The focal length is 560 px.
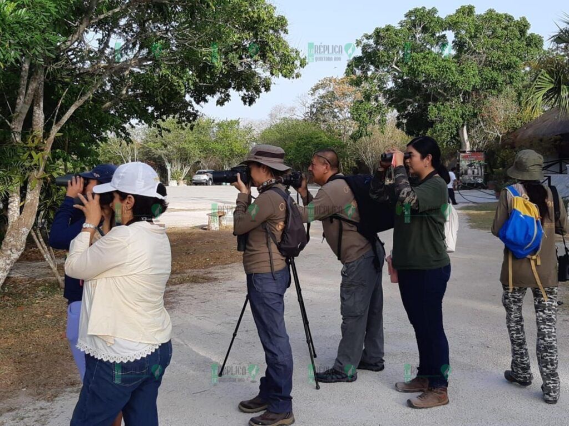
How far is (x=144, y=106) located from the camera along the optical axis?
10553 mm

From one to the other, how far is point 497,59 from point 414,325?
30.3 meters

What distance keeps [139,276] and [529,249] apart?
9.16ft

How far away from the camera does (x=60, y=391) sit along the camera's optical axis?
4.22 metres

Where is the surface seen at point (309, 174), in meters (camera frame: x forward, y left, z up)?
(4.84, -0.22, 0.33)

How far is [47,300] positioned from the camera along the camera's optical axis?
7.14 meters

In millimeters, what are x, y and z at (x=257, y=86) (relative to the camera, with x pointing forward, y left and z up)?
(11828, 567, 2681)

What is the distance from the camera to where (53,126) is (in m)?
7.10

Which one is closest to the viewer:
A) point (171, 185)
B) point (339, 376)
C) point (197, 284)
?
point (339, 376)

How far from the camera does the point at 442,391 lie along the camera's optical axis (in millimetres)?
3891

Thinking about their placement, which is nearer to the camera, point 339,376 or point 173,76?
point 339,376

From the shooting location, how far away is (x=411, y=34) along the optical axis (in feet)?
108

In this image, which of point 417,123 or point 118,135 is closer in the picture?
point 118,135

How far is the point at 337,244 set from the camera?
14.3 ft

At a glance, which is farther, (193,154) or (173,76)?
(193,154)

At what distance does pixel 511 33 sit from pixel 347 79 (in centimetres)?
2309

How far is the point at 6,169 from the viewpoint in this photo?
6.65 meters

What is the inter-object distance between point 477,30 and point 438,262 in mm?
31300

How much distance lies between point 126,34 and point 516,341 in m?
7.51

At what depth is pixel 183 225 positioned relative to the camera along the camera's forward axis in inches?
638

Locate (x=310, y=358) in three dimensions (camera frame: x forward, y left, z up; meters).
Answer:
(4.88, -0.22, -1.28)

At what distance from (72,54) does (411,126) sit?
95.6 ft

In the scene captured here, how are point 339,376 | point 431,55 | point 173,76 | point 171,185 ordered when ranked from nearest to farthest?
point 339,376, point 173,76, point 431,55, point 171,185
